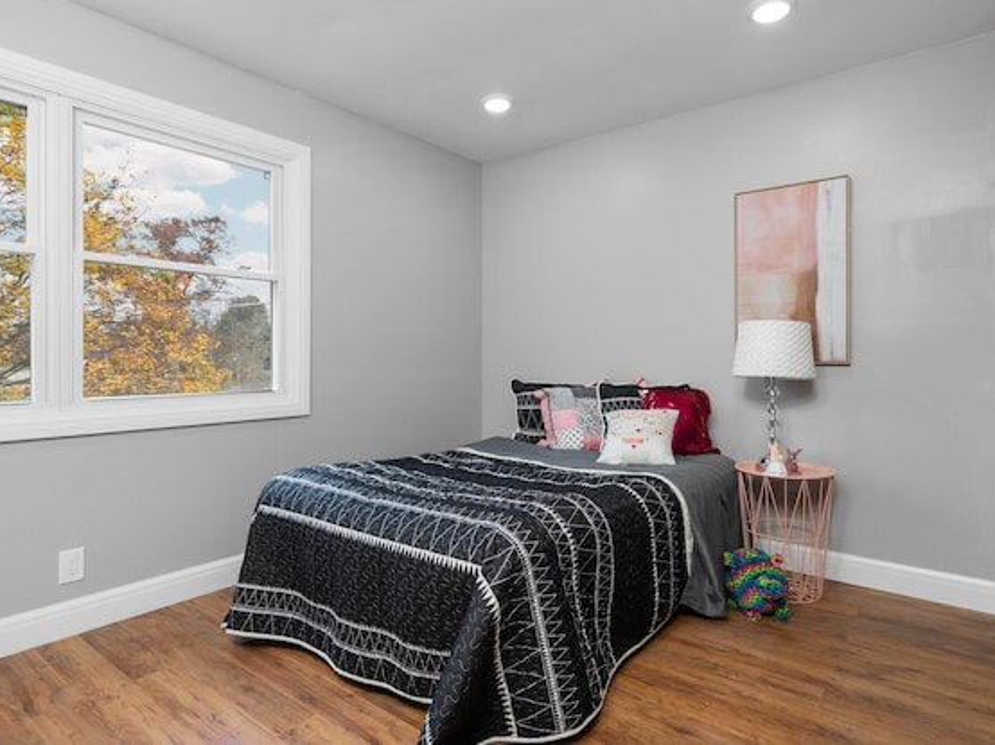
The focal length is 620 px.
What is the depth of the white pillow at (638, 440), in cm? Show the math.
Edge pixels: (603, 438), (673, 437)
Physical span ≈ 33.9 cm
Apparent span = √((673 − 603)² + (438 − 437)²) = 70 px
Distance = focal length × physical span ÷ apparent span = 620 × 33.9 ÷ 70 = 300.3 cm
